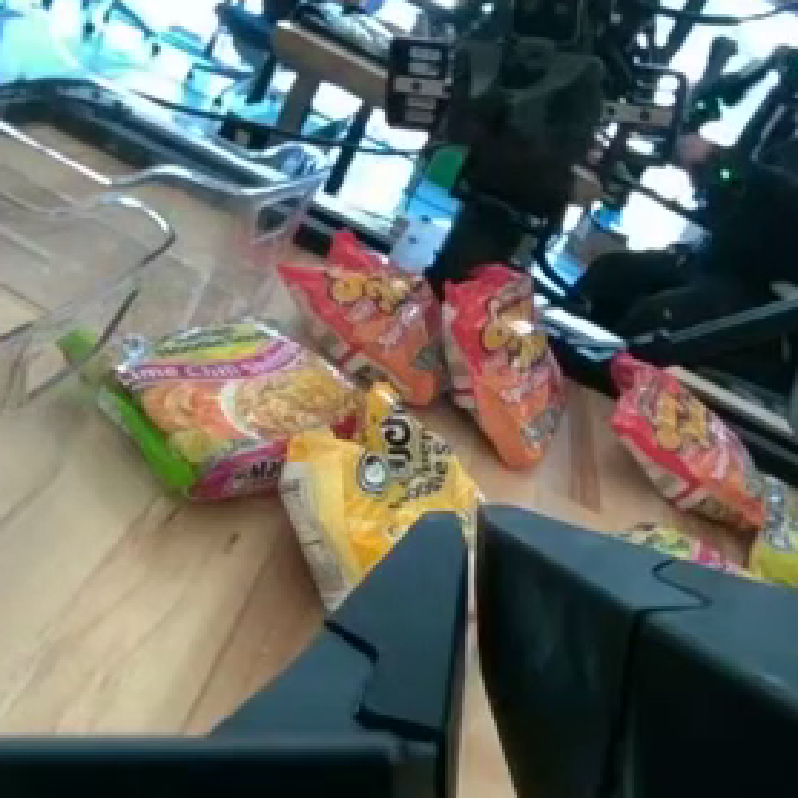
In the depth comparison of the yellow Maruchan packet at [386, 477] and the red-orange packet at [495, 343], the closer one is the yellow Maruchan packet.
The maximum extent of the red-orange packet at [495, 343] is roughly 12.2 centimeters.
